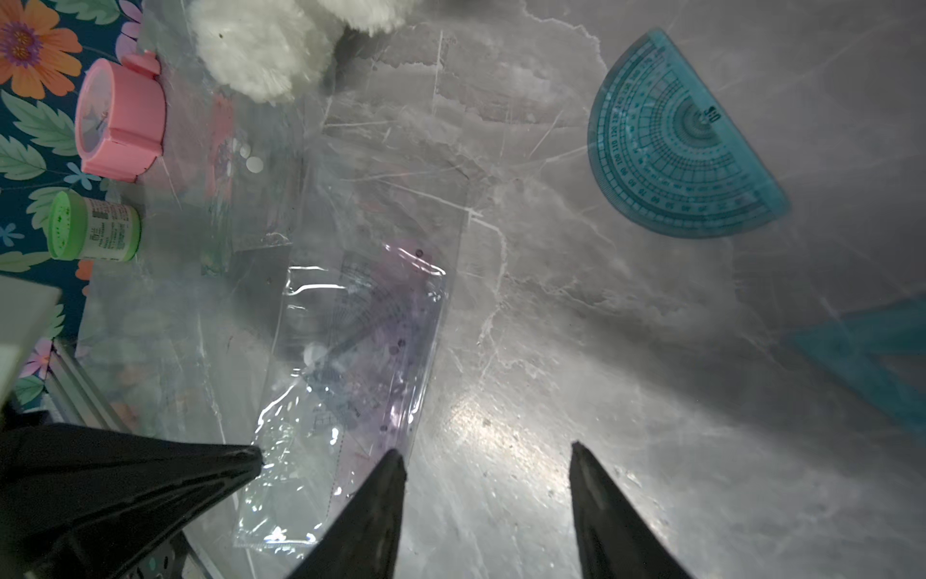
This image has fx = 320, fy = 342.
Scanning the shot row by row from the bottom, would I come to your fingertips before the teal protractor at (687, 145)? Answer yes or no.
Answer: Yes.
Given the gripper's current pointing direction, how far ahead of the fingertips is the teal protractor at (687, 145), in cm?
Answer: 9.6 centimeters ahead.
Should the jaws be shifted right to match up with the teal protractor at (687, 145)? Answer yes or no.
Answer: yes
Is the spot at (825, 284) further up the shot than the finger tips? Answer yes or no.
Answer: Yes.
